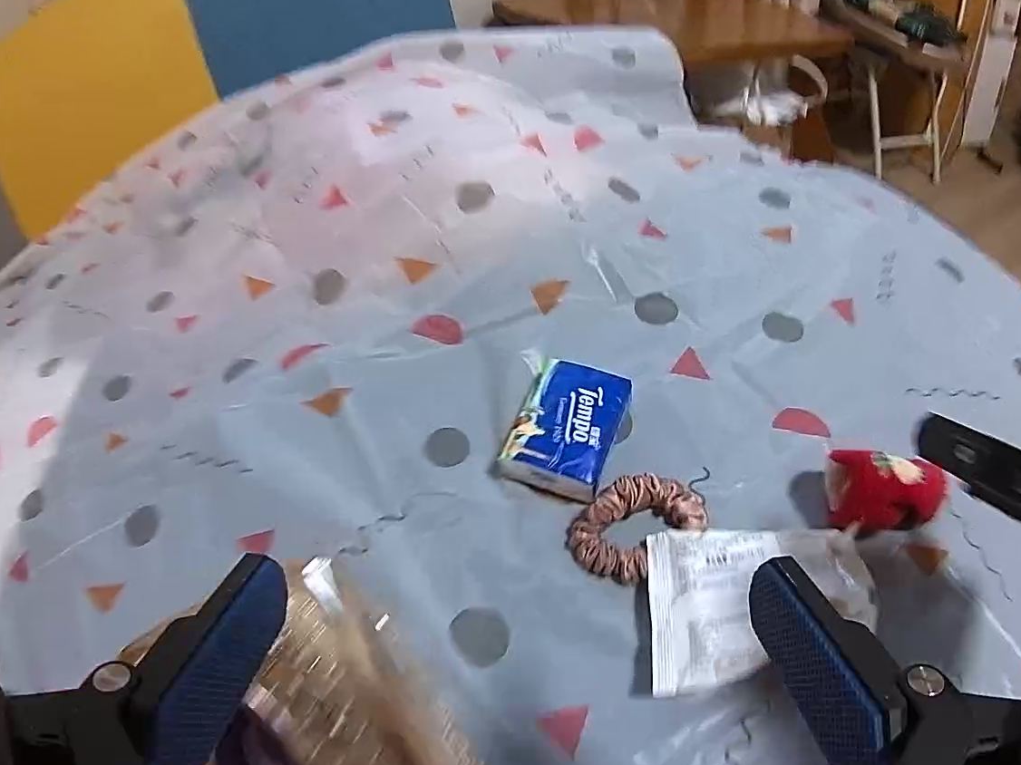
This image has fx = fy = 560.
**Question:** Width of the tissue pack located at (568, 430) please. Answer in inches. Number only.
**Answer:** 2.2

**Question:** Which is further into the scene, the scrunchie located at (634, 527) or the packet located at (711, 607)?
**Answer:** scrunchie

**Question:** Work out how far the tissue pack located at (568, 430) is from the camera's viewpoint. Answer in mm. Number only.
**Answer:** 303

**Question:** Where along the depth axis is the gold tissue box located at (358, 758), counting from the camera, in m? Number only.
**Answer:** 0.144

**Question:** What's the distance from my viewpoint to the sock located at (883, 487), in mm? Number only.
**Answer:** 243

